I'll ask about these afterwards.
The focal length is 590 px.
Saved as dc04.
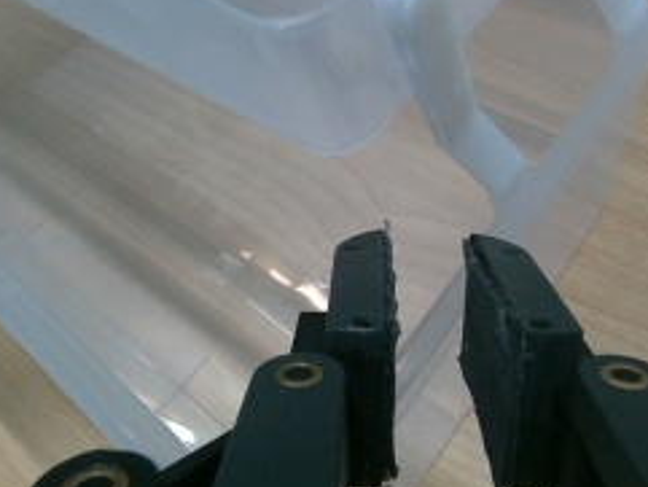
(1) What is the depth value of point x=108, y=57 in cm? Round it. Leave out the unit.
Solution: 35
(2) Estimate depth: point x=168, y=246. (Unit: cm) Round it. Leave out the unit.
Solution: 26
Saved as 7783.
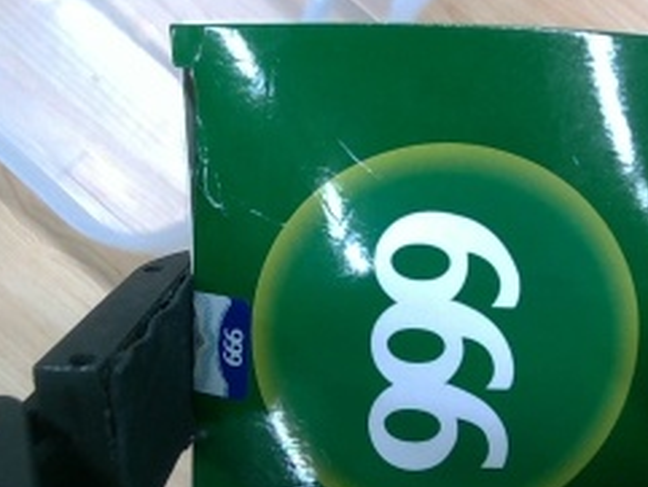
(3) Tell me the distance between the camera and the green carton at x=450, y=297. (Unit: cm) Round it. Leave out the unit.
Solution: 8
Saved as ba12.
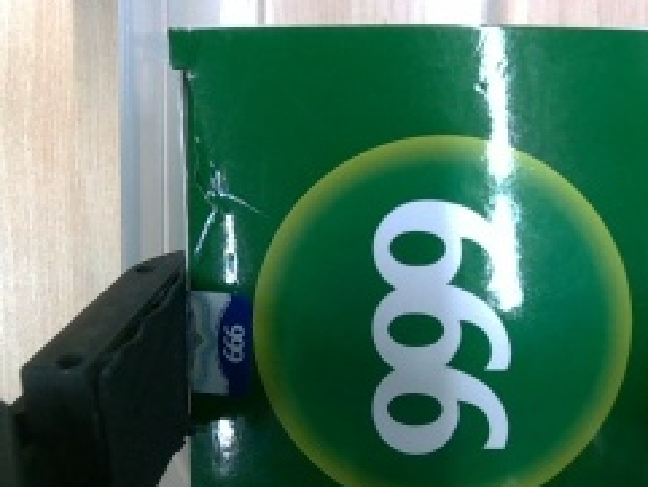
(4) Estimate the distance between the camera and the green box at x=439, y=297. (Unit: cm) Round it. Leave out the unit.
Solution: 8
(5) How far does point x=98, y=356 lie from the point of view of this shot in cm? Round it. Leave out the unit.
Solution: 7
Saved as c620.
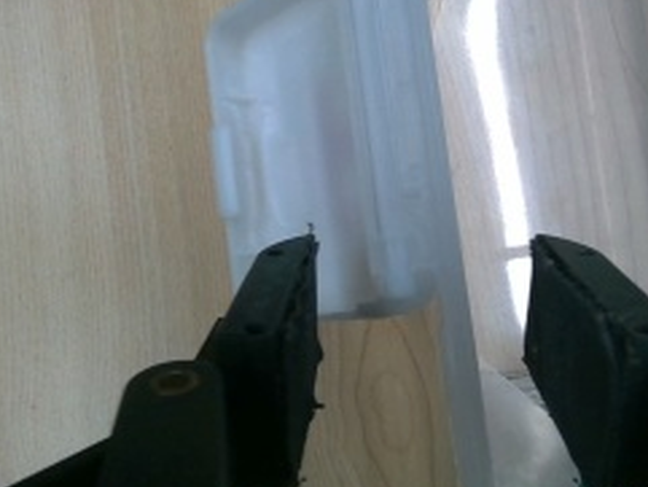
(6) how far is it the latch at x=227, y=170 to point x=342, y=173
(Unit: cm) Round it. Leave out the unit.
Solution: 3
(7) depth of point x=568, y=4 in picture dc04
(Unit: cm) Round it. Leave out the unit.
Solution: 29
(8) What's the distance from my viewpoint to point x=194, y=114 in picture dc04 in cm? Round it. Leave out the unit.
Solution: 31
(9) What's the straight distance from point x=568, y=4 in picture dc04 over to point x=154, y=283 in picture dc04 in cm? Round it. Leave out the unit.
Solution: 24
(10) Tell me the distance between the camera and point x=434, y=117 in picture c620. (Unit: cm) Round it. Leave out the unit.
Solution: 9
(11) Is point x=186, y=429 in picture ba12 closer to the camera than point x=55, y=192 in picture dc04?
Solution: yes
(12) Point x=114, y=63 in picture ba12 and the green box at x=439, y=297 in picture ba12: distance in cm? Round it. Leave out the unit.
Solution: 16
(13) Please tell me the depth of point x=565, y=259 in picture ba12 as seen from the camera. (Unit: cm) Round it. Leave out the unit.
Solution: 8
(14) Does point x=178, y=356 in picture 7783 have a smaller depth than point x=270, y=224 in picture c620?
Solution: yes
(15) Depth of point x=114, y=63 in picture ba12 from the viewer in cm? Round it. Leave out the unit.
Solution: 20
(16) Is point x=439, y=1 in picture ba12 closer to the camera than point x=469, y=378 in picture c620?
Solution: no
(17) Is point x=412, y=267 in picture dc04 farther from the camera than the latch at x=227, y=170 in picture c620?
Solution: yes
